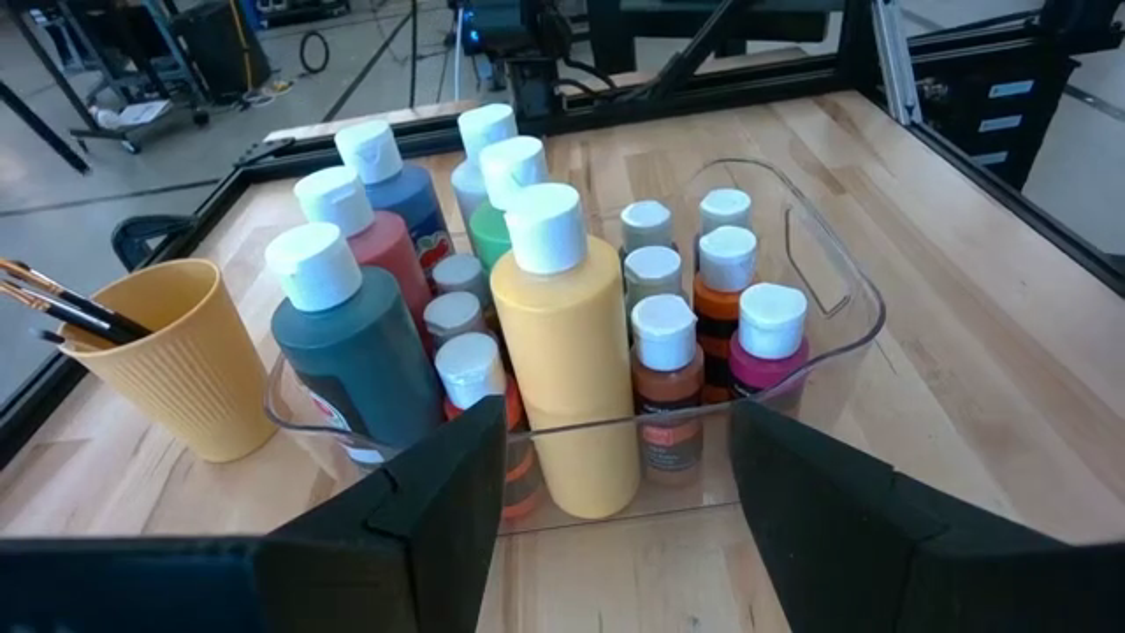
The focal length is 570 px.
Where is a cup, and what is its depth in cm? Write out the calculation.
Pixel: (185, 371)
Opposite edges: (146, 412), (231, 302)
Apparent span = √((231 - 146)² + (412 - 302)²) = 139 px
Physical span ≈ 7.6 cm
Depth = focal length · physical span / apparent span = 570 · 7.6 / 139 = 31.2 cm
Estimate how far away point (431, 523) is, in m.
0.07
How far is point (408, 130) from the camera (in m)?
0.70
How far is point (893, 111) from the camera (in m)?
0.57
